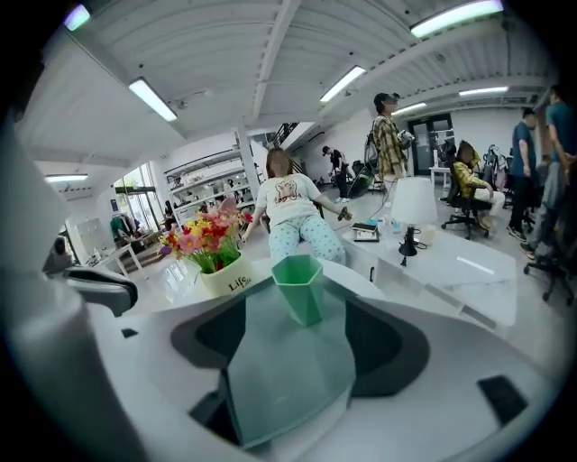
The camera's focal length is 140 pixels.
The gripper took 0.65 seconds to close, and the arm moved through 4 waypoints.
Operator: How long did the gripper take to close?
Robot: The gripper took 0.65 seconds to close.
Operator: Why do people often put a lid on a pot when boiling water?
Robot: The lid traps heat, so the water boils sooner.
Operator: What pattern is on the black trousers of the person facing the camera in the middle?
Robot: The trousers are pale, not black, with dots
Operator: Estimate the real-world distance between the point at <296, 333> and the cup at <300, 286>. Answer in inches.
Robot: 3.6 inches
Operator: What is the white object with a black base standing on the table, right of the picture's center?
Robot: It looks like a small table lamp with a white shade.
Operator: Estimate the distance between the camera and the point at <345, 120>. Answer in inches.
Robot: 143.1 inches
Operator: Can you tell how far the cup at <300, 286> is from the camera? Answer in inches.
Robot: 5.8 inches
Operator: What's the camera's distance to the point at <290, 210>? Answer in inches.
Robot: 38.4 inches
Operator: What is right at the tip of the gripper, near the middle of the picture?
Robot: A green, cup-like container
